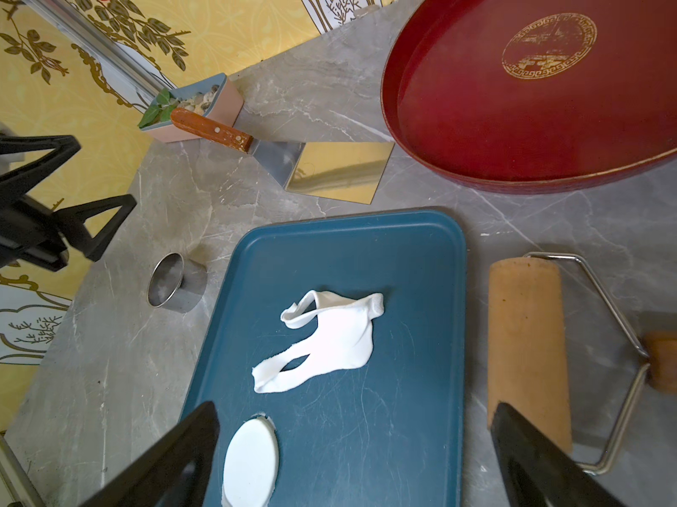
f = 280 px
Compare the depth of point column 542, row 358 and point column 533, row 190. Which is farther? point column 533, row 190
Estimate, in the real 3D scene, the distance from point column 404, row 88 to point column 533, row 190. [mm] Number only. 190
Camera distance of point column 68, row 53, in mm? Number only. 613
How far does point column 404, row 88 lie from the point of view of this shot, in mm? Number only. 323
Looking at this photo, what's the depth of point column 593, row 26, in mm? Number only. 235
